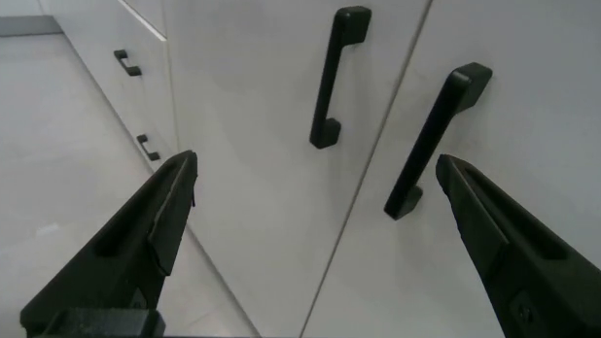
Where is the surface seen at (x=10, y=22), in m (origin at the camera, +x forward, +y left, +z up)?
(1.480, 1.384, 0.697)

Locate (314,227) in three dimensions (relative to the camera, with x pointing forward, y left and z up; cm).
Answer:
(31.9, -1.4, -5.9)

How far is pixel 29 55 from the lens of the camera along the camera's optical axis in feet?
4.68

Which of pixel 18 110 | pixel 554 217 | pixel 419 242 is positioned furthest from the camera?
pixel 18 110

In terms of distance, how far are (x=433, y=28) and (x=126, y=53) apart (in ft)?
2.38

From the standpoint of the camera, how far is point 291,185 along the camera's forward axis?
12.92 inches

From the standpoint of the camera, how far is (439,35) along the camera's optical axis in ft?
0.54

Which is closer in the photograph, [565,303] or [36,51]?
[565,303]

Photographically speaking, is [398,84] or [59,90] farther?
[59,90]

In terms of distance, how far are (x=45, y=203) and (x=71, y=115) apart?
17.19 inches

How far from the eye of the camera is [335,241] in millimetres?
299

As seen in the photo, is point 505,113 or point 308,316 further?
point 308,316

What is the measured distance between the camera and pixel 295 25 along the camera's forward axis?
0.25 m

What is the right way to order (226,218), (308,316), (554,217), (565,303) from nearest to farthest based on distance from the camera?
(565,303) < (554,217) < (308,316) < (226,218)

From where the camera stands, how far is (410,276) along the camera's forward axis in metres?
0.24

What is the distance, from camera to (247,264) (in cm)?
51.2

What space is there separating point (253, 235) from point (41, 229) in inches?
27.87

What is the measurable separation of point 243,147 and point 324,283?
0.598 feet

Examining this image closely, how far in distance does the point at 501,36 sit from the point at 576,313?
125 mm

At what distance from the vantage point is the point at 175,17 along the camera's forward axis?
0.43 m

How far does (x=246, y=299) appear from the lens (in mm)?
577

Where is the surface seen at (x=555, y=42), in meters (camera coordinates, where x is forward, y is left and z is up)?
(0.130, -0.104, 0.052)

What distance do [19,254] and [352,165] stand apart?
2.977 ft
